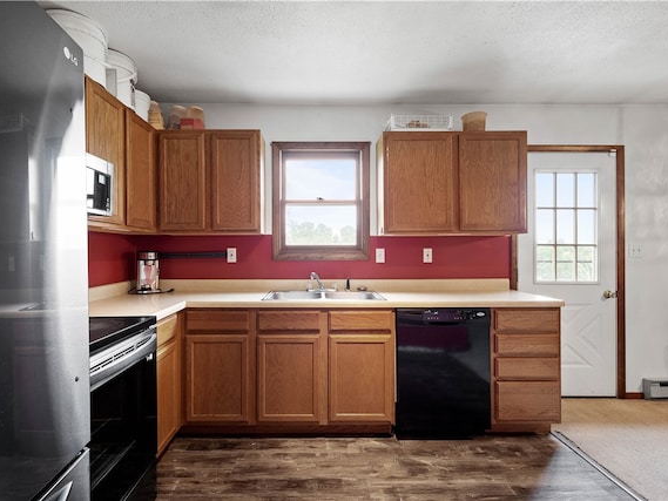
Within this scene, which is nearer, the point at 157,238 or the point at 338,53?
the point at 338,53

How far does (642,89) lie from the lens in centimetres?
297

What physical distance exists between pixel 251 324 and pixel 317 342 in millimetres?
434

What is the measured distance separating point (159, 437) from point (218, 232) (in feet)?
4.43

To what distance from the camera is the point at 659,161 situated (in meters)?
3.25

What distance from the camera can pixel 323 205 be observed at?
10.7 feet

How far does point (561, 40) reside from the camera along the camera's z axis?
228cm

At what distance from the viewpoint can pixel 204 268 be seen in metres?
3.18

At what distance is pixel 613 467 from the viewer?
221 cm

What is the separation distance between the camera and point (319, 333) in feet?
8.32

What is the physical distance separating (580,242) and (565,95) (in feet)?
3.84

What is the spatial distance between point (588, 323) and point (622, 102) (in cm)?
181

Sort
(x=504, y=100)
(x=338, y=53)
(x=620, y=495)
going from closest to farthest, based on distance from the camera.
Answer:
(x=620, y=495), (x=338, y=53), (x=504, y=100)

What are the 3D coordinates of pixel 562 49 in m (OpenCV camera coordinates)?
(1.37, -1.21, 2.39)

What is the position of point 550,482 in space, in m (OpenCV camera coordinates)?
(1.12, 1.20, 2.05)

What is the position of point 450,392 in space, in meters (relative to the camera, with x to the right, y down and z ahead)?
(0.73, 0.90, 2.51)

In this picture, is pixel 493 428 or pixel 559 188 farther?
pixel 559 188

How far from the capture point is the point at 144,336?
186 cm

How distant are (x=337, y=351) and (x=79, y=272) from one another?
1743mm

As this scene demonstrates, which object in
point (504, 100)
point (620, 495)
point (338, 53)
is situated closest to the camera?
point (620, 495)

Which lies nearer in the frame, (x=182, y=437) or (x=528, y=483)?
(x=528, y=483)

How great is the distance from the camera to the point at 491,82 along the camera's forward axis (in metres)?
2.83

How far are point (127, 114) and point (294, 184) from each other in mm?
1302
